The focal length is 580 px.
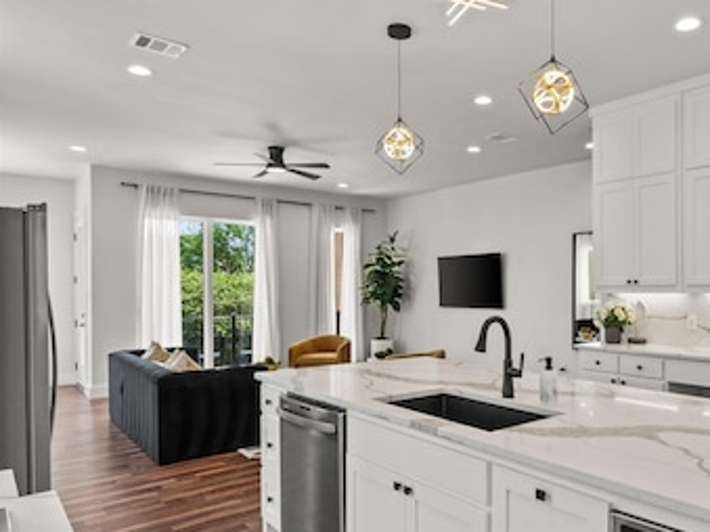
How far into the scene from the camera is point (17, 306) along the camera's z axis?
2.38 meters

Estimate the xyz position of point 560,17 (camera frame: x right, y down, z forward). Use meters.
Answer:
(1.13, -1.35, 3.05)

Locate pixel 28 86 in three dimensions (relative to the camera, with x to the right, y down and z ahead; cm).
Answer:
(-231, -130, 487)

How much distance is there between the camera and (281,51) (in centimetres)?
383

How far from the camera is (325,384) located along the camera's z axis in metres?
2.87

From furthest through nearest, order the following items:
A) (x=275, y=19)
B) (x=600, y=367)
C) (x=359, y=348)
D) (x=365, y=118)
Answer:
1. (x=359, y=348)
2. (x=365, y=118)
3. (x=600, y=367)
4. (x=275, y=19)

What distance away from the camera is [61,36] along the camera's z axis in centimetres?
386

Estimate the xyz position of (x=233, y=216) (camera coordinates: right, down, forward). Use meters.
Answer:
(-1.60, -0.68, 8.67)

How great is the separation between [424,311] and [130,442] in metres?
4.55

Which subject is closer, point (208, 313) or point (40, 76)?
point (40, 76)

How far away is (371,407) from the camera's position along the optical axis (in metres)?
2.31

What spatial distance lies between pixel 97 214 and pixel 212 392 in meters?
3.78

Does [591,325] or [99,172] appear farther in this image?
[99,172]

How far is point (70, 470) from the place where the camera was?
4808mm

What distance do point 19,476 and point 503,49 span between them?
3184 millimetres

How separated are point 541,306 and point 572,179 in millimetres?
1562

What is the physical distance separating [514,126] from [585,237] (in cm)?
184

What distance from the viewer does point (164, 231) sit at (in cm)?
812

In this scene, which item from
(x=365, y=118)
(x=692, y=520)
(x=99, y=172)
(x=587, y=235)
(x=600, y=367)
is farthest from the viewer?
(x=99, y=172)

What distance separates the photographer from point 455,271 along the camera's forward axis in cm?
808

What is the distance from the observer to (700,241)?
12.2 ft

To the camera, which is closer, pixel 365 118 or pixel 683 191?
pixel 683 191

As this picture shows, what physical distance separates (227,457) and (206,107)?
9.38 feet
